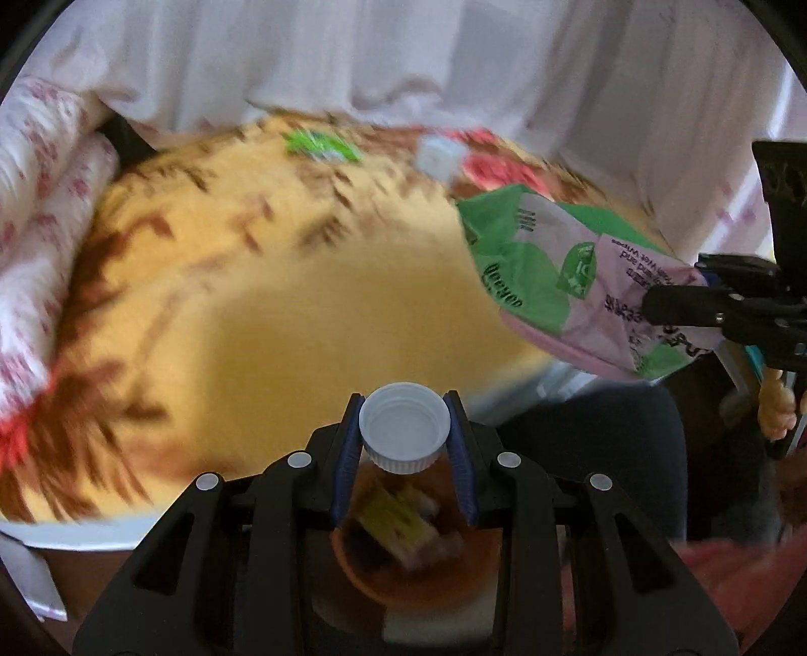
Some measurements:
### Rebuilding this photo as paper cutout layers, should the green snack wrapper at (323, 144) be placed in front of the white plastic bottle cap at (404, 434)?
no

### If the lens is focused on the white plastic bottle cap at (404, 434), should I tell the photographer to turn the focus nearer or farther to sharpen the green snack wrapper at (323, 144)?
farther

